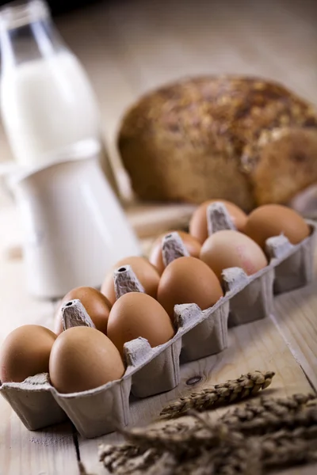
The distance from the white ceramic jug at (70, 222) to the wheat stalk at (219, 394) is 0.289 m.
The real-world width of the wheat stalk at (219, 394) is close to 0.013 m.
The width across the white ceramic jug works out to 0.116 m.
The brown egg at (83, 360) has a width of 0.044 m.
